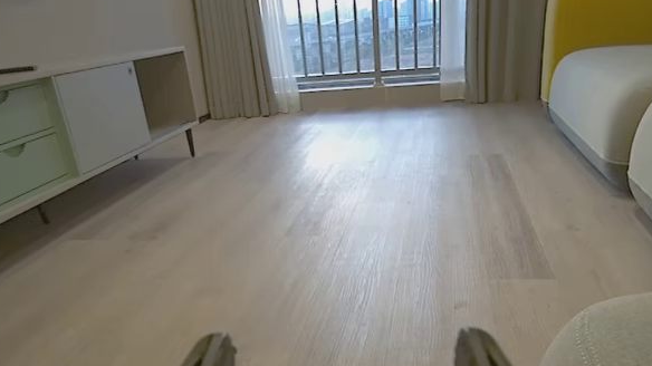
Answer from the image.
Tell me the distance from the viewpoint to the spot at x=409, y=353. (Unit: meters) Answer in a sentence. The estimated depth of the spot at x=409, y=353 from the camera is 0.998 m.
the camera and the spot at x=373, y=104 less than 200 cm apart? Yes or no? No
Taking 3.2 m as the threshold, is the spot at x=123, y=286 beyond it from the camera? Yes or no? No
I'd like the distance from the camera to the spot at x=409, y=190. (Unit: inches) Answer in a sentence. Seen from the camera, the spot at x=409, y=190 lies at a depth of 76.2 in.
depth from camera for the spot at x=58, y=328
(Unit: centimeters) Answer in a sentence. The camera sees the spot at x=58, y=328 at a depth of 123.4 cm.
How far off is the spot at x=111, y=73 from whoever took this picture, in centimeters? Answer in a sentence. The range from the camera to the spot at x=111, y=73 is 203.8 cm.
